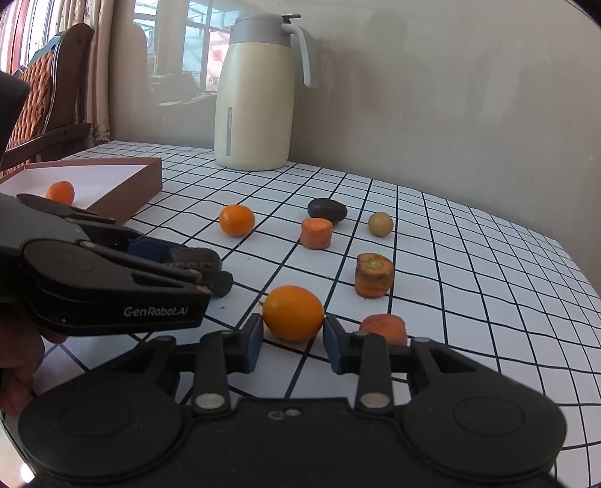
the point at (323, 247) distance from viewpoint (metres): 0.260
depth to the point at (126, 417) (metres): 0.044
dist the point at (271, 359) to the point at (325, 245) (metres): 0.132
